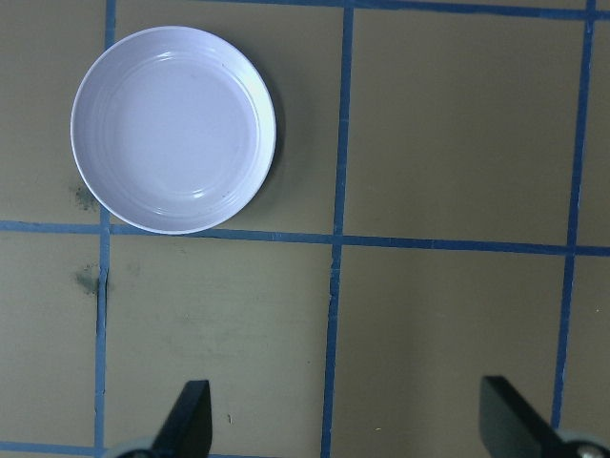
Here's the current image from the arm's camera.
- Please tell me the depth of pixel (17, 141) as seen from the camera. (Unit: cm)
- roughly 45.1 cm
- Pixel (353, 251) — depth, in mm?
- roughly 454 mm
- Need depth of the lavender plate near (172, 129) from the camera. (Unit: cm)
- roughly 44.7 cm
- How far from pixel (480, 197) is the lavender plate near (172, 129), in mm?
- roughly 321 mm
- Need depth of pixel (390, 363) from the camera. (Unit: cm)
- roughly 45.9 cm
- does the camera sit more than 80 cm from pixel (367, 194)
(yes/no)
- no
